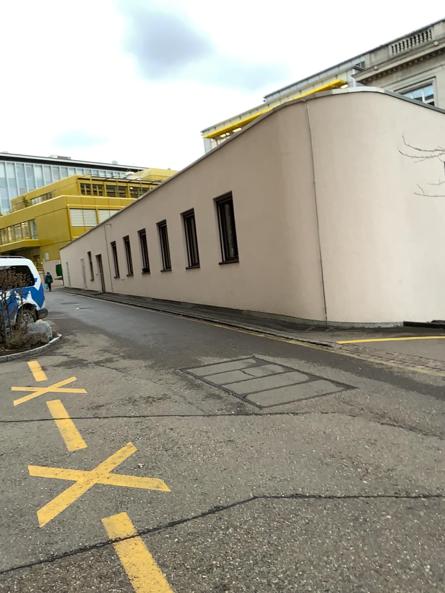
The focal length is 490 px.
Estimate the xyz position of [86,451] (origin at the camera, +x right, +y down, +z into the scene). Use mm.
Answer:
(-1047, 1248, 3797)

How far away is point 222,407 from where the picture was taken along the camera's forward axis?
4.74 metres

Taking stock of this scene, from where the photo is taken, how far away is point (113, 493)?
3025 millimetres

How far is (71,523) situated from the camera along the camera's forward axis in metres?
2.76

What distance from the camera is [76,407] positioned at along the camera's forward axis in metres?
4.95

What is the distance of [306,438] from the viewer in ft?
12.6

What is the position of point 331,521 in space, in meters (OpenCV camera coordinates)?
(0.59, 1.24, 2.64)

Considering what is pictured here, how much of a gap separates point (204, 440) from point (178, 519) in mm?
1187

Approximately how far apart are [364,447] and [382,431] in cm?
37

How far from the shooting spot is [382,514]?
2688 millimetres

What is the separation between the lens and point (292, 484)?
3.09 meters

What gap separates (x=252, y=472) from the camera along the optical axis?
330 cm

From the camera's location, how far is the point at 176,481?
322 cm

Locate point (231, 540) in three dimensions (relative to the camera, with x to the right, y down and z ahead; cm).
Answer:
(5, 128, 252)
